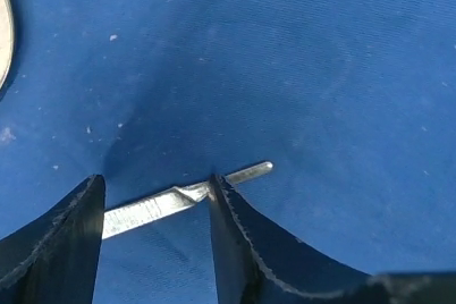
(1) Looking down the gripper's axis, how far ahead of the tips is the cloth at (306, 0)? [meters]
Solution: 0.031 meters
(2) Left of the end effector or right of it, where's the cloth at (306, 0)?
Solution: right
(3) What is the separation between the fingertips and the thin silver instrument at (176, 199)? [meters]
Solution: 0.013 meters
